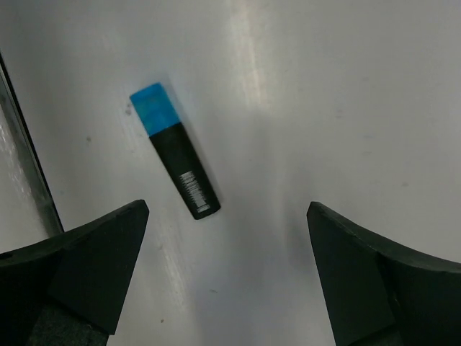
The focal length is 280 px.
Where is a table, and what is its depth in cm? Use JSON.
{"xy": [324, 87], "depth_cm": 21.1}
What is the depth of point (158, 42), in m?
0.209
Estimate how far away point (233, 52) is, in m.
0.209
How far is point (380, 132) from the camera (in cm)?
21.5
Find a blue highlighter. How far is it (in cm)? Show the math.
Position in the image: (176, 163)
Opposite edges: (144, 88), (208, 215)
Size in the image = √((208 − 144)² + (215 − 88)²) = 142 px
Actual size ≈ 10.5 cm
Depth = focal length × actual size ÷ size in the image = 280 × 10.5 ÷ 142 = 20.7 cm
